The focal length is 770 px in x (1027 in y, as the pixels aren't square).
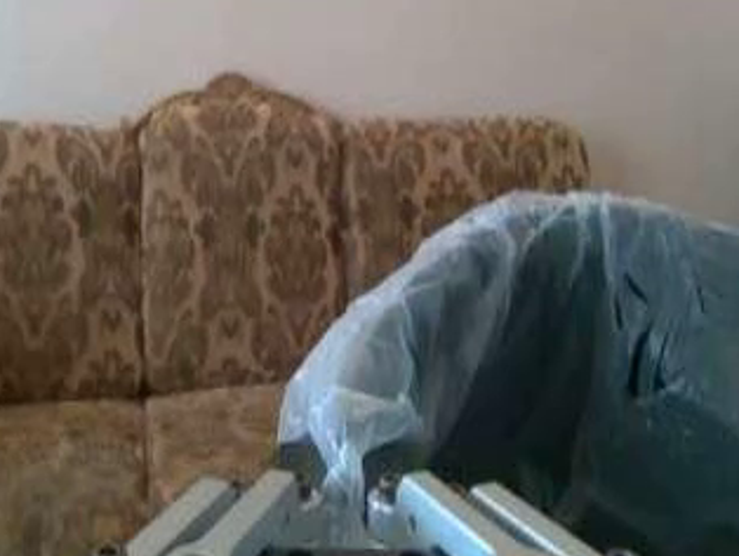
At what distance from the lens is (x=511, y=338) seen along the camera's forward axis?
273mm

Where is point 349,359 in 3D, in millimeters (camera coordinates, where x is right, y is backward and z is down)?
(-7, -237, 18)

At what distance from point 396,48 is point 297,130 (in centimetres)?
50.7

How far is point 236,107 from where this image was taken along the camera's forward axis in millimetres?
1993

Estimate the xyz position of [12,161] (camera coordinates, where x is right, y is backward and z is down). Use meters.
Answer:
(-0.874, -1.772, -0.212)

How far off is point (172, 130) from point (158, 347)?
418mm

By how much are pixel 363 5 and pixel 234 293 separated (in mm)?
828

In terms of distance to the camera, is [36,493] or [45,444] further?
[45,444]

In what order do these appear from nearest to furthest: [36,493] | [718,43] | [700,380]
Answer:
[700,380] < [36,493] < [718,43]

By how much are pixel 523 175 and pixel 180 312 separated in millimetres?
918

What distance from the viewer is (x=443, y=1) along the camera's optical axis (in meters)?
2.403

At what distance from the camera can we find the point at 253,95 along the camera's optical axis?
6.896 ft

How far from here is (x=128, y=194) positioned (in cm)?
188.2

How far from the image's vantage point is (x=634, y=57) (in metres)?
2.660

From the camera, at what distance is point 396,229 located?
6.800 ft

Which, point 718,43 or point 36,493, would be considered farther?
point 718,43

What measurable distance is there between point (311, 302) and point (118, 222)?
51.8cm

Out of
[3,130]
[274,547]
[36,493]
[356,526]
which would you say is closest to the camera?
[274,547]

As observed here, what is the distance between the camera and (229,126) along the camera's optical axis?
196.1cm

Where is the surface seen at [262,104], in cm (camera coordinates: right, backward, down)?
(-29.6, -201.6, -35.0)

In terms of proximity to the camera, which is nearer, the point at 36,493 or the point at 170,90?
the point at 36,493

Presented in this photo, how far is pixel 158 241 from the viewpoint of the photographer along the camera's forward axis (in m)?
1.894

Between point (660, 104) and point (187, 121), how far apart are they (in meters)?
1.671
